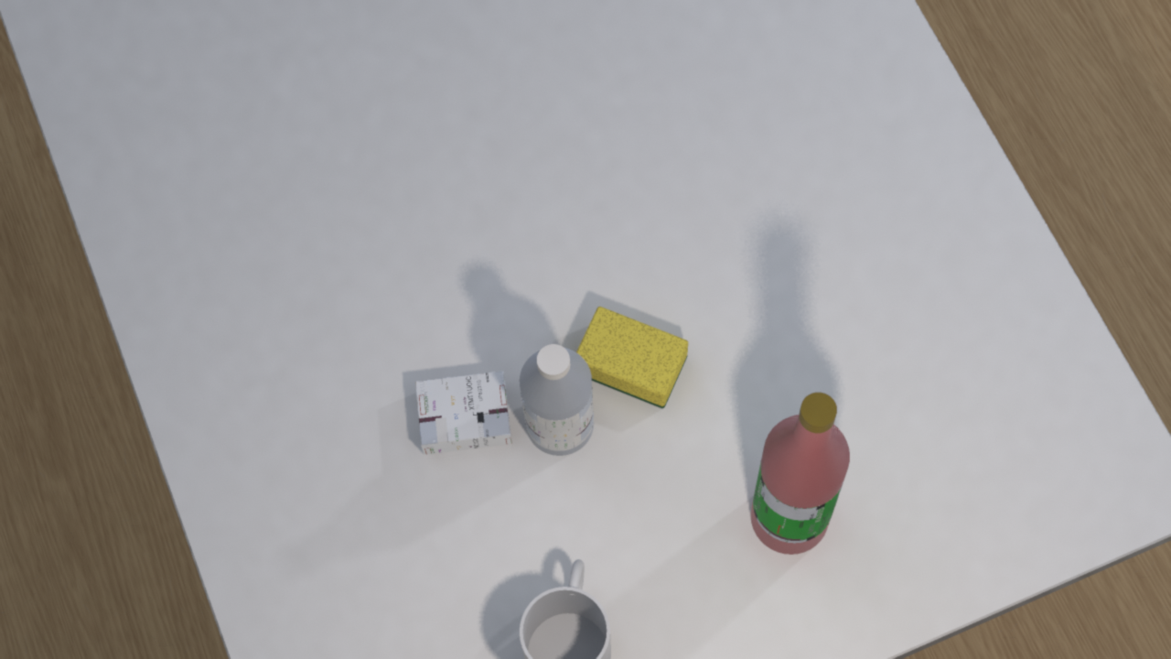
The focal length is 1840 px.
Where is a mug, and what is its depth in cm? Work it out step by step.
Position in the image: (566, 623)
Edges: (526, 609), (604, 609)
Apparent span = 604 - 526 = 78 px
Actual span ≈ 7.1 cm
Depth = focal length × actual span / apparent span = 1840 × 7.1 / 78 = 167.5 cm
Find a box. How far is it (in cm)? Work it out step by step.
Position in the image: (463, 413)
Edges: (419, 418), (507, 407)
Apparent span = √((507 - 419)² + (418 - 407)²) = 89 px
Actual span ≈ 8.6 cm
Depth = focal length × actual span / apparent span = 1840 × 8.6 / 89 = 177.8 cm
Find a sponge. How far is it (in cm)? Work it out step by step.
Position in the image: (632, 356)
Edges: (583, 337), (678, 375)
Apparent span = √((678 - 583)² + (375 - 337)²) = 102 px
Actual span ≈ 10.2 cm
Depth = focal length × actual span / apparent span = 1840 × 10.2 / 102 = 184.0 cm
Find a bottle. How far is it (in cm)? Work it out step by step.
Position in the image: (800, 478)
Edges: (760, 462), (843, 483)
Apparent span = √((843 - 760)² + (483 - 462)²) = 86 px
Actual span ≈ 7.4 cm
Depth = focal length × actual span / apparent span = 1840 × 7.4 / 86 = 158.3 cm
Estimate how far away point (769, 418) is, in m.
1.83
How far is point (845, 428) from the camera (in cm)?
182.2
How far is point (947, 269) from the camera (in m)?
1.89
